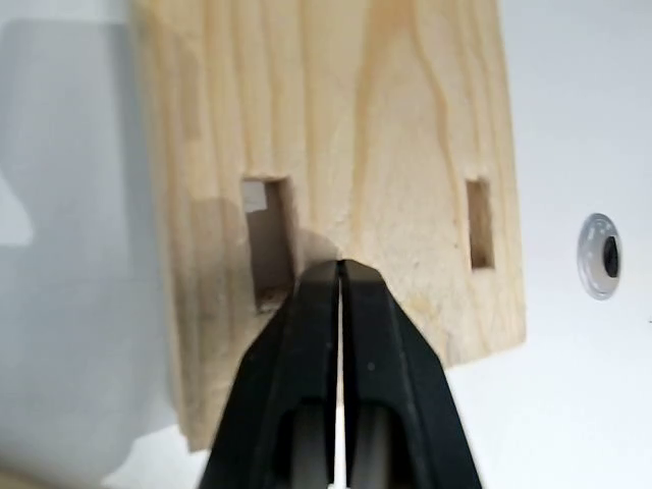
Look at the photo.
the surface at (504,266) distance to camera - 13 cm
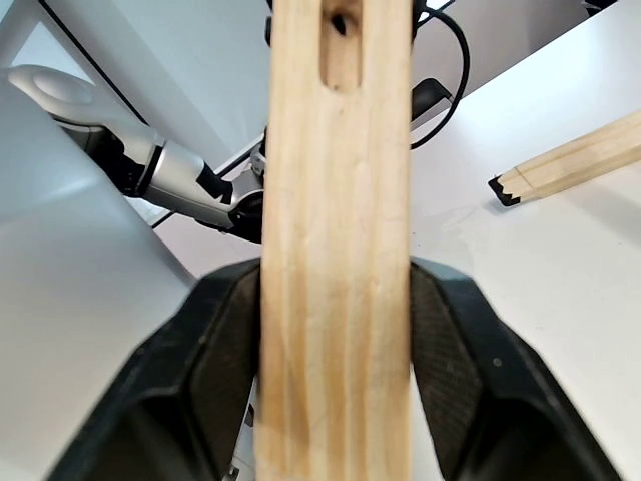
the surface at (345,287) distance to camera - 8 cm
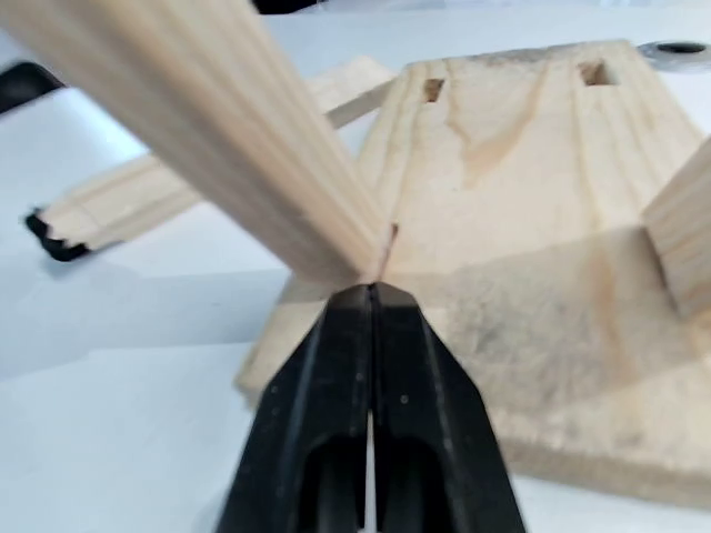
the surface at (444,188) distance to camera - 13 cm
